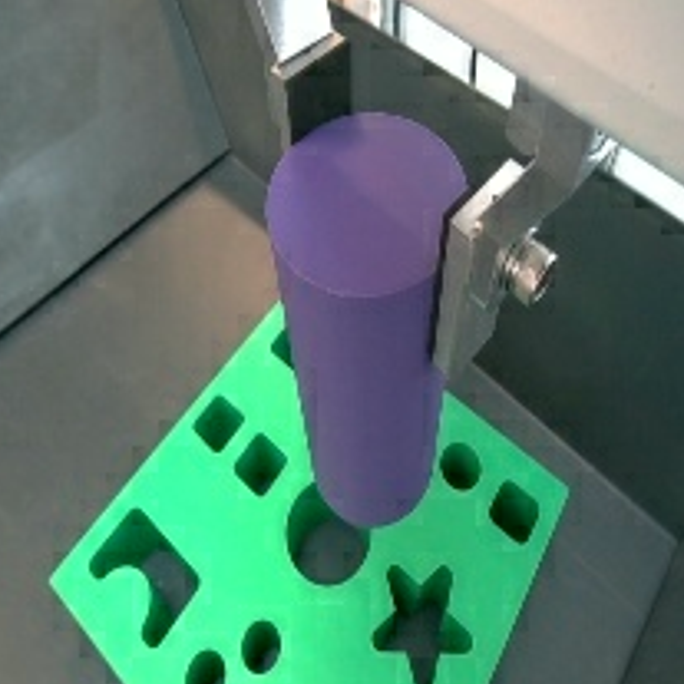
How far from the camera would you say pixel (x=90, y=431) is?
A) 409 mm
B) 835 mm
=> A) 409 mm
I'd like to know which is nearer the camera: pixel (x=229, y=384) or pixel (x=517, y=596).
A) pixel (x=517, y=596)
B) pixel (x=229, y=384)
=> A) pixel (x=517, y=596)
Need depth of pixel (x=4, y=328) from the camera.
A) 255 mm
B) 452 mm
=> B) 452 mm
Tell me the distance between pixel (x=517, y=596) and pixel (x=355, y=593).
A) 95 mm
B) 46 mm
=> A) 95 mm
